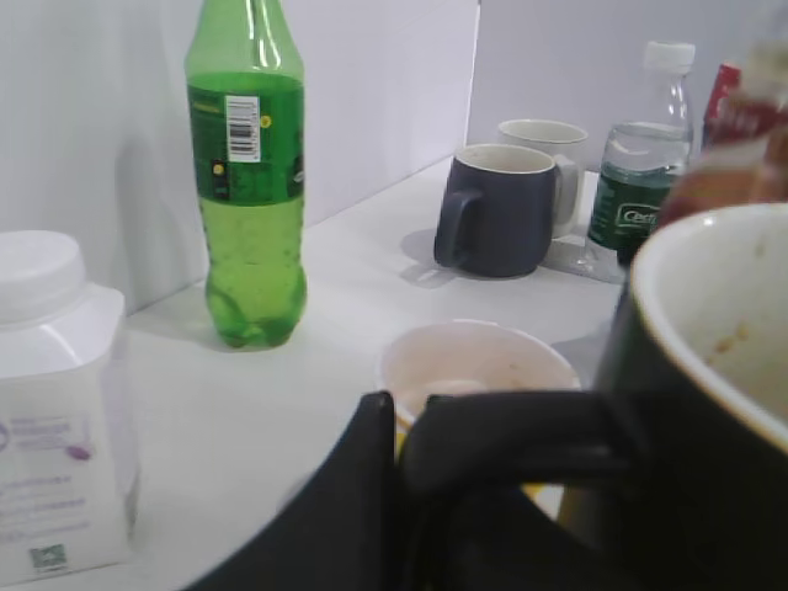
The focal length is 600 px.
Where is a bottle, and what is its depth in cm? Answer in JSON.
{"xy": [244, 68], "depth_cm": 30.1}
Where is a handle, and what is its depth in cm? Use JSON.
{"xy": [450, 253], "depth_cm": 43.3}
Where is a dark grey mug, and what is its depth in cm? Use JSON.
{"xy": [505, 190], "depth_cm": 43.7}
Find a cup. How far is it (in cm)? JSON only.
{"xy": [557, 138], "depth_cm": 56.7}
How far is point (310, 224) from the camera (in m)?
0.55
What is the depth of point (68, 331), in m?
0.20
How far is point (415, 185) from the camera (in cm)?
67.4
